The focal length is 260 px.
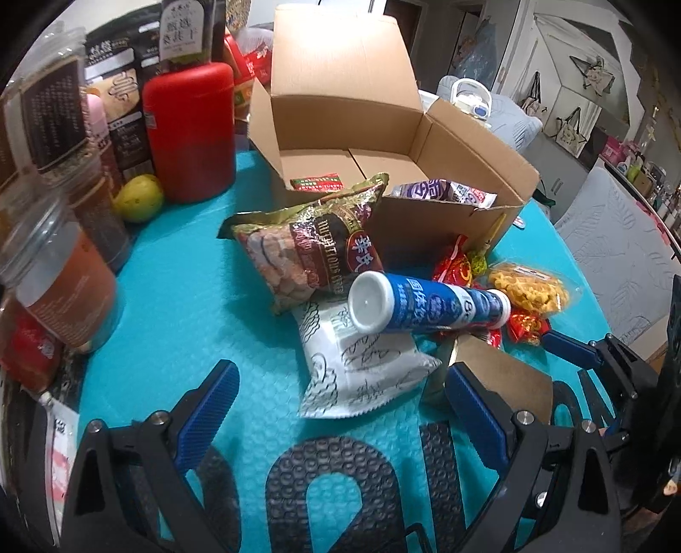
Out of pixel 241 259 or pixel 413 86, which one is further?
pixel 413 86

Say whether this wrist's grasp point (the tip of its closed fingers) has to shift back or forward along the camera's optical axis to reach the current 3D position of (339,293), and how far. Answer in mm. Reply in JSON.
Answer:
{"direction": "forward", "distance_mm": 28}

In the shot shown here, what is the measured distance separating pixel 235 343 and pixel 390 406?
11.5 cm

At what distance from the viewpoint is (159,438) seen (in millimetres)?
55

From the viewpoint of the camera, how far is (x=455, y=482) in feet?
0.419

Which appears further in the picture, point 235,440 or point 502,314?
point 502,314

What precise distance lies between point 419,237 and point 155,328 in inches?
8.66

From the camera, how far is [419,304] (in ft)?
0.375

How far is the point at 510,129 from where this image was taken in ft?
1.536

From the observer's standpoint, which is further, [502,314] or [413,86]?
[413,86]

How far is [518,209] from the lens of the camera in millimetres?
205

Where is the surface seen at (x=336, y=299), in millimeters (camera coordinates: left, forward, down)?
(2, 158, 7)

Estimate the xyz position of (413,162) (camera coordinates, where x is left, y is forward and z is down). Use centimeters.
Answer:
(-12.1, 38.0, -20.5)

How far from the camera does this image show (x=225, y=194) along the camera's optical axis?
272 millimetres

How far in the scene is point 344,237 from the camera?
0.131 meters

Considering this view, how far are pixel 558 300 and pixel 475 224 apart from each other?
0.111 m

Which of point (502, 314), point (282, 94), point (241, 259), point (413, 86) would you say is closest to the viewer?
point (502, 314)

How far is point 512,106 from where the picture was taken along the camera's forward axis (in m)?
0.487

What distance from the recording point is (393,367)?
0.425 feet

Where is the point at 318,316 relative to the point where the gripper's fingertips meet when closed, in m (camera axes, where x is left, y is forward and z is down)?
(0.012, 0.018, -0.018)

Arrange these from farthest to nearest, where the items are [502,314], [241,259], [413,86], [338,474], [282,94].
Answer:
[413,86]
[282,94]
[241,259]
[502,314]
[338,474]

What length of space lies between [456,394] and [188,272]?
8.50 inches

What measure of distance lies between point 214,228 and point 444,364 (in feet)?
0.774

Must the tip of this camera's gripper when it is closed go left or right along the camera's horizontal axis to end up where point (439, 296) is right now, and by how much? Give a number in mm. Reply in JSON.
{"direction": "right", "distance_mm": 51}

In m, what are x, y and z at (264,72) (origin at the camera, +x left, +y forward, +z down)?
(0.132, 0.328, -0.377)

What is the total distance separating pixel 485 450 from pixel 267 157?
167mm

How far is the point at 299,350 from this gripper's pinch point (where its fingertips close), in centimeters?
5.4
